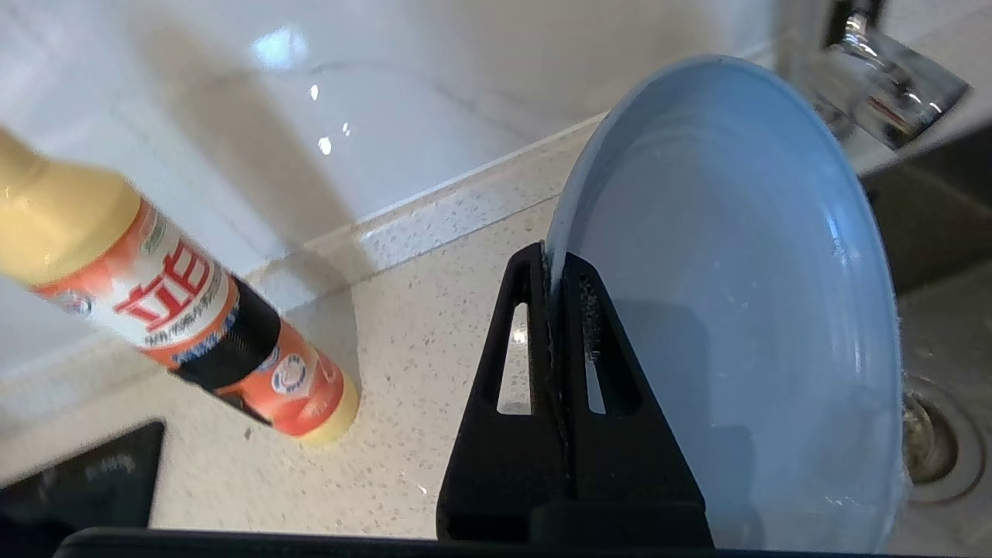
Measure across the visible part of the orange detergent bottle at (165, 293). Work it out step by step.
Actual size ~ 5.5 cm
Edges: (135, 347), (195, 243)
Size in pixels = sqrt((195 - 135)**2 + (347 - 243)**2) = 120 px
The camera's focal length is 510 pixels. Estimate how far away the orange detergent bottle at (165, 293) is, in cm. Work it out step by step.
Depth = focal length * actual size / size in pixels = 510 * 5.5 / 120 = 23.4 cm
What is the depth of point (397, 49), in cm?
31.9
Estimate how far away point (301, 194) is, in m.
0.372
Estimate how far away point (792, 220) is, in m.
0.200
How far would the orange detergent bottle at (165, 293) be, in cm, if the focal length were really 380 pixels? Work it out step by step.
Depth = focal length * actual size / size in pixels = 380 * 5.5 / 120 = 17.4 cm
